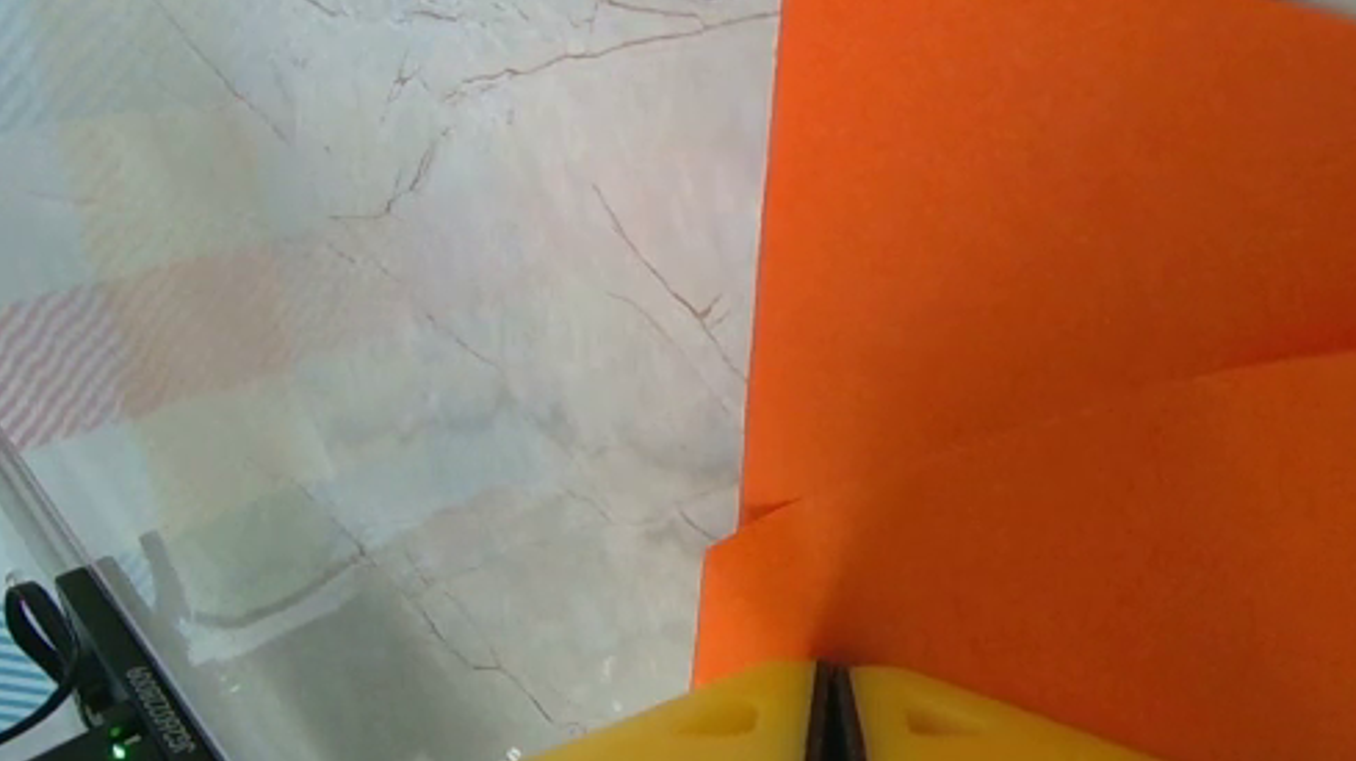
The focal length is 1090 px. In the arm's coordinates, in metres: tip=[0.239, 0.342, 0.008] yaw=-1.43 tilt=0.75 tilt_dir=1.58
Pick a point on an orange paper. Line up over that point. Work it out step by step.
Orange paper: pixel (1235, 355)
Spot straight below the gripper: (844, 710)
Offset right in the picture ≈ 0.030 m
Offset up in the picture ≈ 0.042 m
Picture right, in the arm's axes = (cos(yaw), sin(yaw)) = (cos(-1.43), sin(-1.43)) = (0.140, -0.990)
Picture up, in the arm's axes = (-sin(yaw), cos(yaw)) = (0.990, 0.140)
Move = offset right * picture right + offset up * picture up = 0.030 * (0.140, -0.990) + 0.042 * (0.990, 0.140) = (0.046, -0.024) m
Target = tip + move = (0.239, 0.342) + (0.046, -0.024) = (0.285, 0.318) m
Length of the move = sqrt(0.046^2 + (-0.024)^2) = 0.052 m
Lined up before the move (within 0.02 m)? 0.052 >= 0.02, so no
